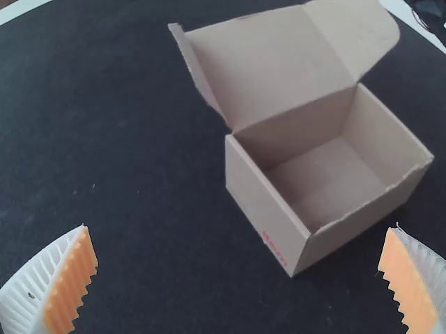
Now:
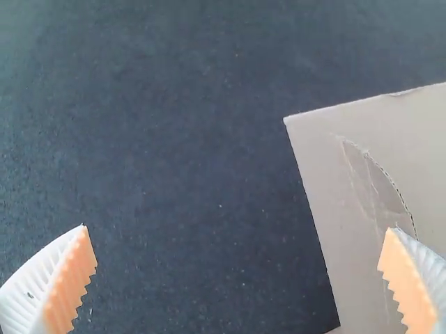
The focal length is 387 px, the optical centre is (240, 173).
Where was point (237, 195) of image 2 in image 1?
[182, 113]
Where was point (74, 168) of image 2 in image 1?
[81, 118]
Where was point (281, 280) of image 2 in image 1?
[213, 151]
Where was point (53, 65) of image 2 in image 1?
[61, 72]
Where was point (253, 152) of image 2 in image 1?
[190, 92]
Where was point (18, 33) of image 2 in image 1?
[32, 60]
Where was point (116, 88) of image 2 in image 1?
[104, 76]
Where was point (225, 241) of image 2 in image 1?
[176, 135]
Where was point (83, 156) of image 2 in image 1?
[87, 111]
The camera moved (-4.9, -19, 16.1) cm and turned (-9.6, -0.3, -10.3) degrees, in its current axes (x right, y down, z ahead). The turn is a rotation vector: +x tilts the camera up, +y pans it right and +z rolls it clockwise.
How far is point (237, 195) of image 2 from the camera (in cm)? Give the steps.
In image 1: (182, 113)
Lens distortion: small
With the camera's turn undone = (182, 113) rotated by (9.6, 0.3, 10.3) degrees = (200, 35)
Shift in y = 35 − 195 = -160 px
Pixels from centre = 35 − 173 = -138 px
Depth = (focal length × move down − pixels from centre × move ahead) ÷ shift = (387 × (-19) − (-138) × 16.1) ÷ (-160) = (-7353 − (-2221.8)) ÷ (-160) = -5131.2 ÷ (-160) = 32.1 cm
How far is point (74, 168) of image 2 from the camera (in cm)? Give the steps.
In image 1: (81, 118)
Lens distortion: too large to triangulate
Depth ≈ 30.3 cm
